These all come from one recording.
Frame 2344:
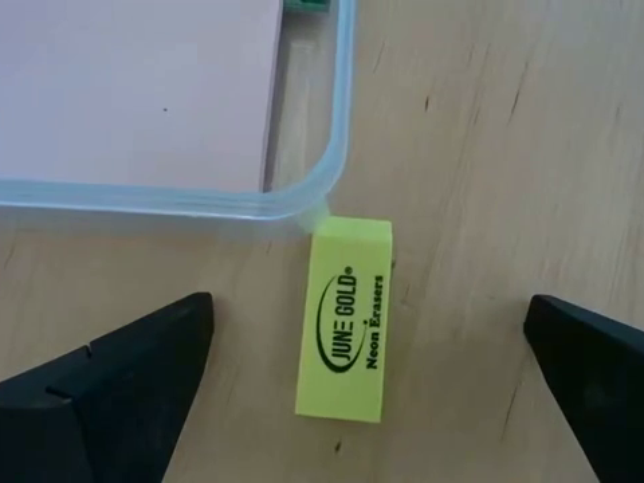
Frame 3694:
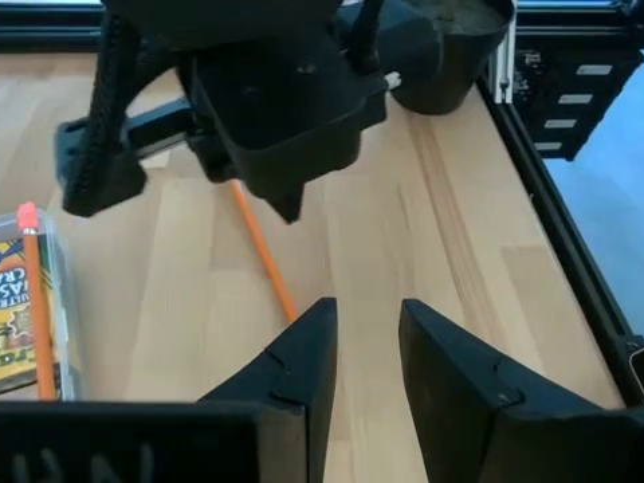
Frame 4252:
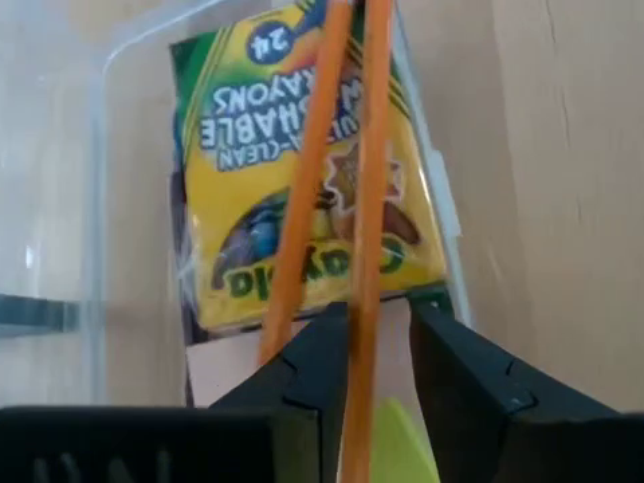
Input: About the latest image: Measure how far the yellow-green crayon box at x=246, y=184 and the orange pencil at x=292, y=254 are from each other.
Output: Best guess: 3 cm.
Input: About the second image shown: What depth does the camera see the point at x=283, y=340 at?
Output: About 8 cm.
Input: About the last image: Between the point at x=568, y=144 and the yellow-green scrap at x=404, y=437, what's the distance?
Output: About 10 cm.
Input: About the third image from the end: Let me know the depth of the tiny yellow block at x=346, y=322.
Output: Close to 10 cm.
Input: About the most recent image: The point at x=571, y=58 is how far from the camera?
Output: I'd estimate 14 cm.
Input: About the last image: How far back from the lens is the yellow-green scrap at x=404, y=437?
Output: Roughly 11 cm from the viewpoint.
